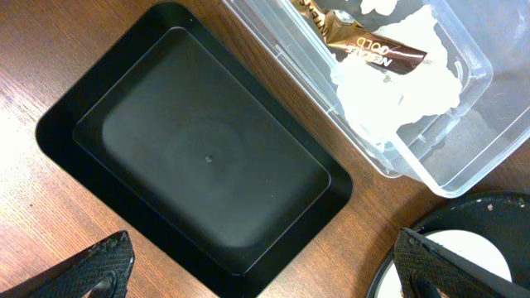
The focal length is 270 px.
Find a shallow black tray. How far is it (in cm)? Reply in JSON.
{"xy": [168, 132], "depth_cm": 29.2}
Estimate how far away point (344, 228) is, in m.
0.332
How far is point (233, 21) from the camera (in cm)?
29.0
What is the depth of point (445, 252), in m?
0.073
